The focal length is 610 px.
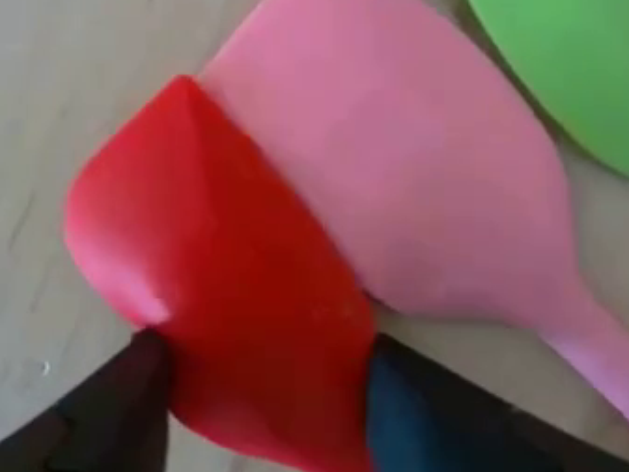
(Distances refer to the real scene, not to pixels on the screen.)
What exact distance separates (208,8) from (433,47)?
0.031 meters

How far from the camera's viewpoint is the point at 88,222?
0.283 feet

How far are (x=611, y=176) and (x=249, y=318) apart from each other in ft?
0.178

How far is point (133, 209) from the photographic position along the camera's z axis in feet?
0.281

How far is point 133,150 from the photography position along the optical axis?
8.6 cm

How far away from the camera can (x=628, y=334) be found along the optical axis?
97 millimetres

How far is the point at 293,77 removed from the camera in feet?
0.282

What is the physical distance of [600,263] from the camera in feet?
0.310

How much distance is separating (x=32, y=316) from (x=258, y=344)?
35 mm

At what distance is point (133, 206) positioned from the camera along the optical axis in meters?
0.086

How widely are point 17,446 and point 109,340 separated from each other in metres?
0.030

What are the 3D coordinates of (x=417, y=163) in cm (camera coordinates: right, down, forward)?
(1.4, -1.0, 8.8)

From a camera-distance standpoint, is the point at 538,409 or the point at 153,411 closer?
the point at 153,411

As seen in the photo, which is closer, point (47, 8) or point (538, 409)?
point (47, 8)

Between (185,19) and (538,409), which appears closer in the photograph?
(185,19)

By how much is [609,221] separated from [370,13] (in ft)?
0.146

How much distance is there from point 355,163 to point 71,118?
4.1 cm

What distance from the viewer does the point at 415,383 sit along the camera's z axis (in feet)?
0.284

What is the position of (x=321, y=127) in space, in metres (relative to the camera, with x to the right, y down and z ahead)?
(0.001, -0.015, 0.087)

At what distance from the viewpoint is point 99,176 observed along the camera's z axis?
0.086m

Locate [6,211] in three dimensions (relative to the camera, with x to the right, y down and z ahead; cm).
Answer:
(-4.7, -0.4, 8.6)
